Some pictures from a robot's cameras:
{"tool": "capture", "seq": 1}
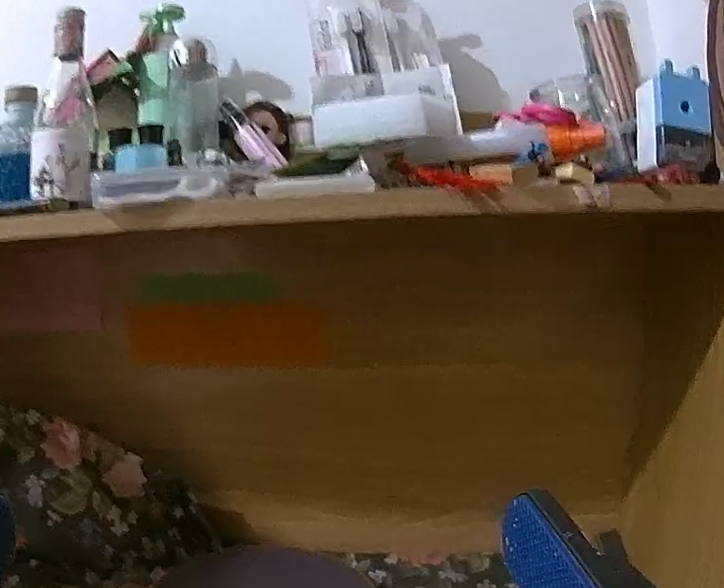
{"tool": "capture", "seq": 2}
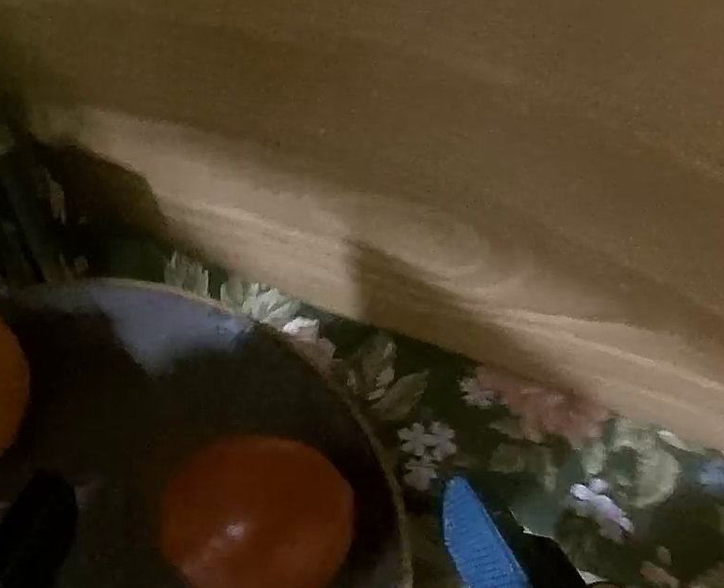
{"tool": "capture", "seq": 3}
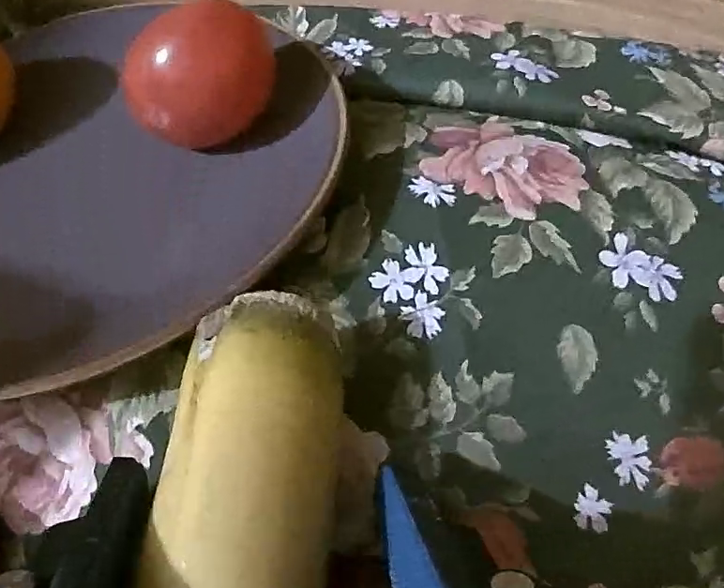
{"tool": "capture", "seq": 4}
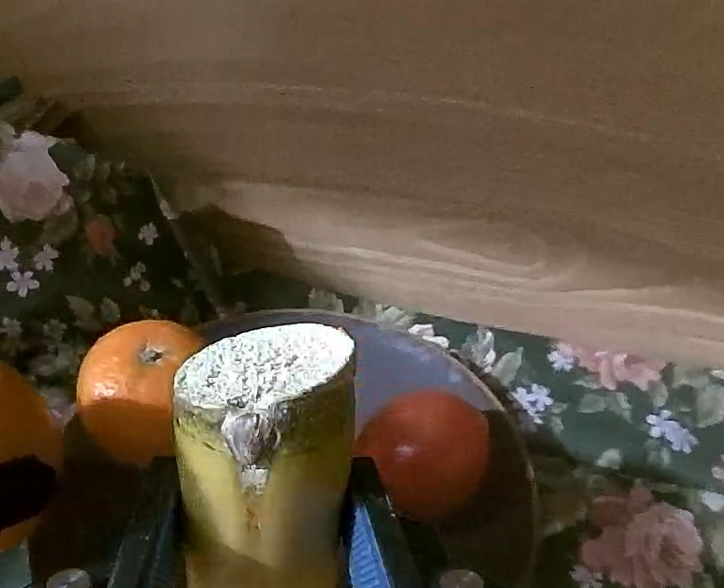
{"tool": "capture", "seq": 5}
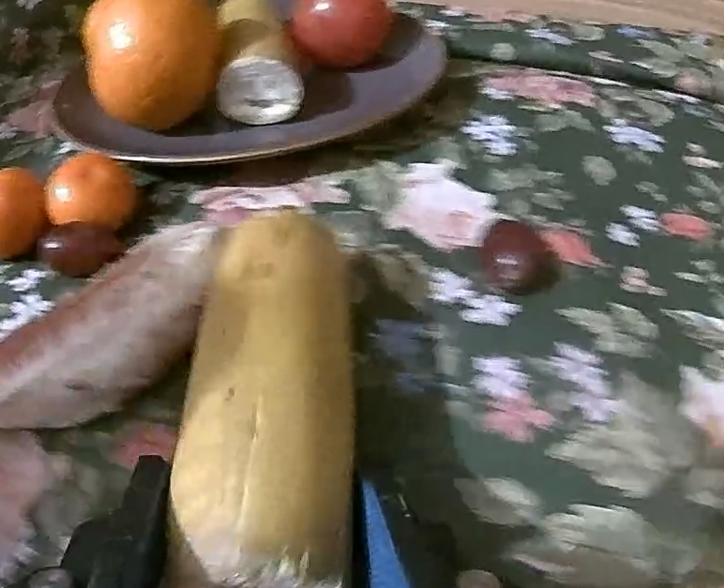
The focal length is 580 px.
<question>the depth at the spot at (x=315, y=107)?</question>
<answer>~25.6 cm</answer>
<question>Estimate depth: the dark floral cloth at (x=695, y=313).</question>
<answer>~17.0 cm</answer>
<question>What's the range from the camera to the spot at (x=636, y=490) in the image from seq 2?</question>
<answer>~20.8 cm</answer>
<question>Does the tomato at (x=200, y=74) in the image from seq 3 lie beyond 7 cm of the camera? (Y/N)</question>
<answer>Y</answer>
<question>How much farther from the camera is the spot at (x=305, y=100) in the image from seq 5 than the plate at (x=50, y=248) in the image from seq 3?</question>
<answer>10.3 cm</answer>
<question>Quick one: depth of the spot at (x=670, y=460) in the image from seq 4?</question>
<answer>~23.1 cm</answer>
